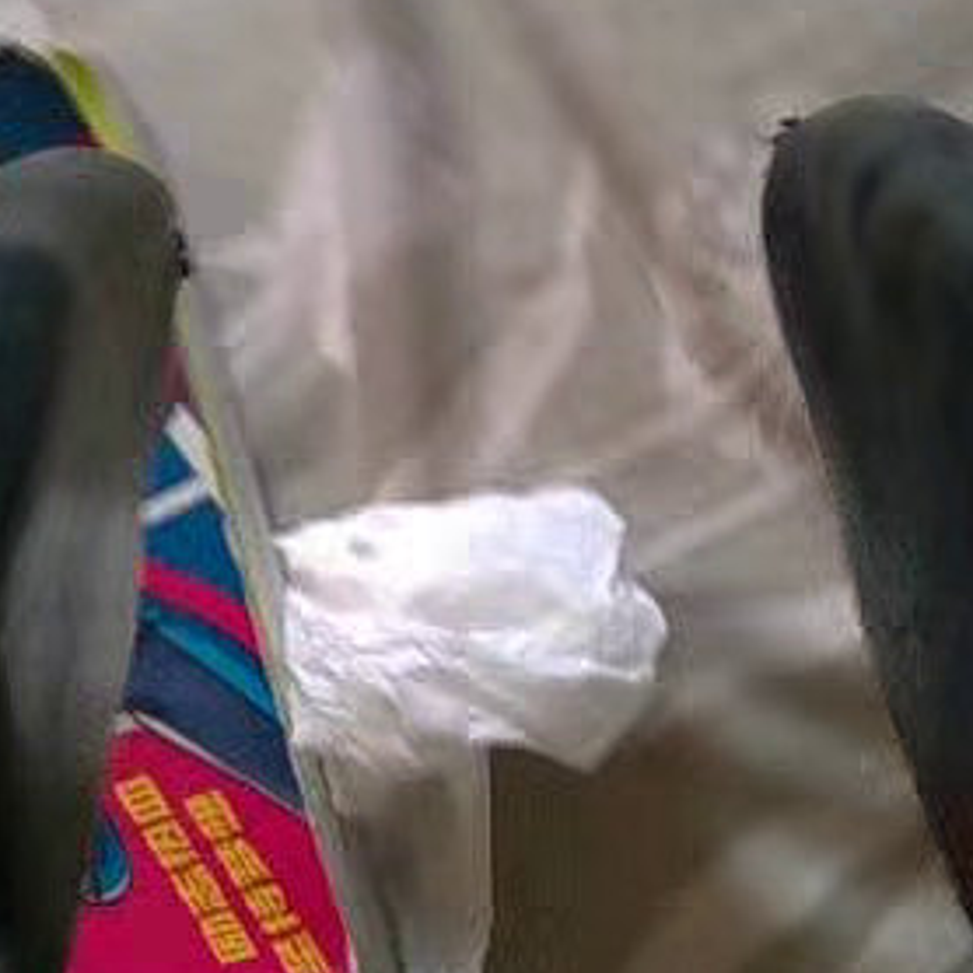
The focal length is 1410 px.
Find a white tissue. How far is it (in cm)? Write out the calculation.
Location: (463, 628)
Edges: (336, 805), (652, 680)
Size in the image = √((652 - 336)² + (805 - 680)²) = 340 px
Physical size ≈ 4.6 cm
Depth = focal length · physical size / size in the image = 1410 · 4.6 / 340 = 19.1 cm
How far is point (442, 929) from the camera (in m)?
0.188
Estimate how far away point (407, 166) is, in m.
0.225
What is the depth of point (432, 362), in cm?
21.5
